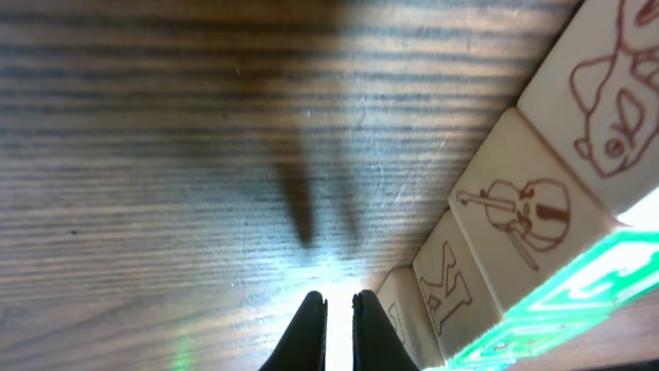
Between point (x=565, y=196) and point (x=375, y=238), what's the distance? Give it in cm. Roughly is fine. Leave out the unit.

5

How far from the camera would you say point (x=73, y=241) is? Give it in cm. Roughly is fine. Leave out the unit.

8

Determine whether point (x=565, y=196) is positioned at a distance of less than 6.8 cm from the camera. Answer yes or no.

yes

